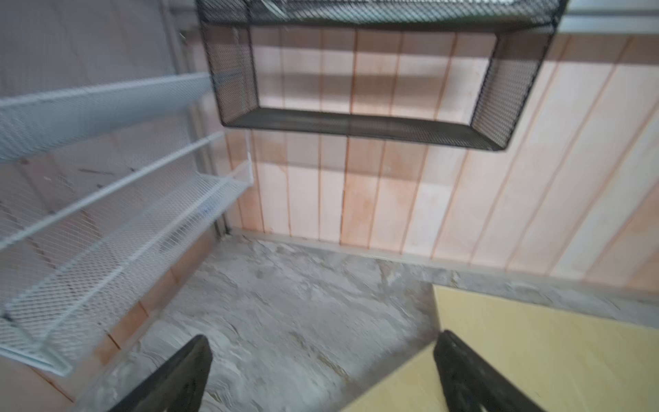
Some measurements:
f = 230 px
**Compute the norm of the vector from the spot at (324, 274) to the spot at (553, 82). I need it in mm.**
In the real scene, the spot at (324, 274) and the spot at (553, 82) are separated by 431 millimeters, point to point.

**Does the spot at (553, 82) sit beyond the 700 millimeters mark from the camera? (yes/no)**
No

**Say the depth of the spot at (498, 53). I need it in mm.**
From where the picture was taken, the spot at (498, 53) is about 290 millimeters away.

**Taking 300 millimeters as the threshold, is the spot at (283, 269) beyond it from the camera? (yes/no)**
Yes

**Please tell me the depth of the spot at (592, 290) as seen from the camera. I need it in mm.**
The estimated depth of the spot at (592, 290) from the camera is 408 millimeters.

